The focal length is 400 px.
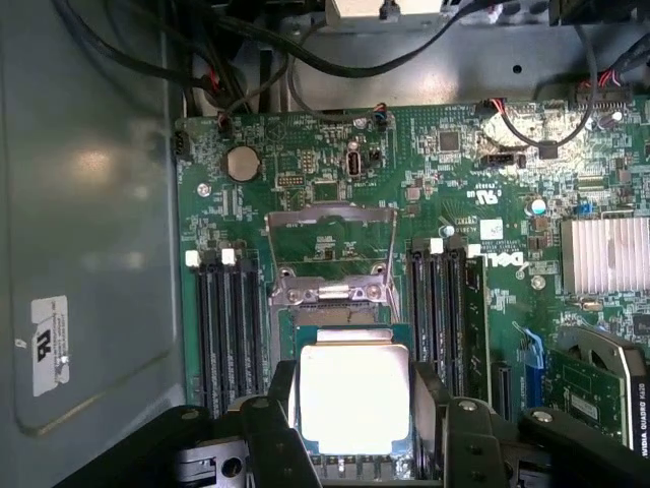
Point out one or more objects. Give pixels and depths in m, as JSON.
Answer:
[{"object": "cpu", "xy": [353, 398], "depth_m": 0.136}, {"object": "socket", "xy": [340, 315], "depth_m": 0.231}, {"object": "load plate", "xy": [330, 244], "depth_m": 0.238}]

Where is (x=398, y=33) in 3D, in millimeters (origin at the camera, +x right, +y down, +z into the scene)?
(47, -136, 251)

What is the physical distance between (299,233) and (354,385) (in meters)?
0.119

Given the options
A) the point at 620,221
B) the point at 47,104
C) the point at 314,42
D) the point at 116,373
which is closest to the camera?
the point at 47,104

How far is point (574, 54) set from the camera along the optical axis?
24.7cm

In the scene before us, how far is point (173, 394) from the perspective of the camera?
0.747ft

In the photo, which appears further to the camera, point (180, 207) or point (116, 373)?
point (180, 207)

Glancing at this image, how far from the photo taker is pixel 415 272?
0.233 meters

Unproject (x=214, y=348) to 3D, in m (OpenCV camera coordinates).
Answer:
(-0.065, 0.059, 0.238)

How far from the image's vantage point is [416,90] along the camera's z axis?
9.81 inches

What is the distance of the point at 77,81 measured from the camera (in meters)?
0.151

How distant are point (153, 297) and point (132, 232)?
39 millimetres

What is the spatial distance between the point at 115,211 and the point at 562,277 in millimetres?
243

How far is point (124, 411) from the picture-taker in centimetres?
17.5

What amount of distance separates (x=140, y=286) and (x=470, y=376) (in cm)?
18.5

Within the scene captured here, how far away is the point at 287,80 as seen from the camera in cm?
24.5

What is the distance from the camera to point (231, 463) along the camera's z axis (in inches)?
3.77

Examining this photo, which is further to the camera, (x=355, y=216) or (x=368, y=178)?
(x=368, y=178)
